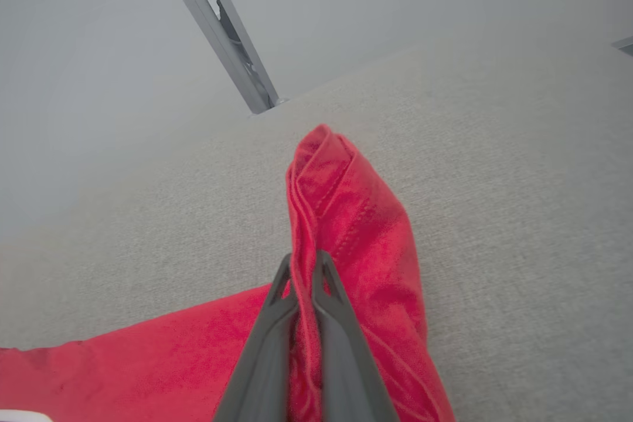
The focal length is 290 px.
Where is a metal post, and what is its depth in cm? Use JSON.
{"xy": [232, 52], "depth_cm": 56.4}
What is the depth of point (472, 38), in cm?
29.3
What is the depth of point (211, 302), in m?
0.193
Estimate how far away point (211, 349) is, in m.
0.165
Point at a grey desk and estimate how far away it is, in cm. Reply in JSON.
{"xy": [514, 175], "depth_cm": 17.8}
